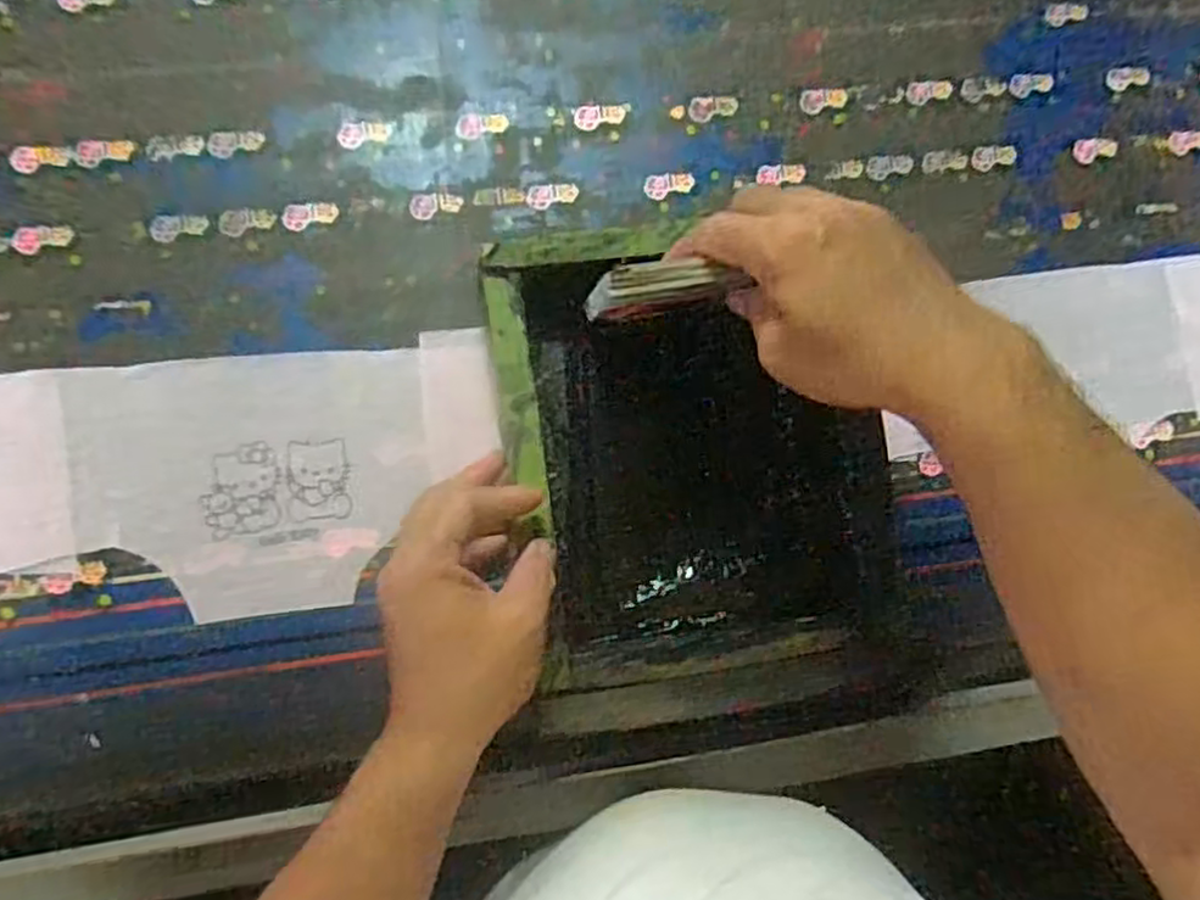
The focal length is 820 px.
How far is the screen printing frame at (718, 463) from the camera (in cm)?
49.2
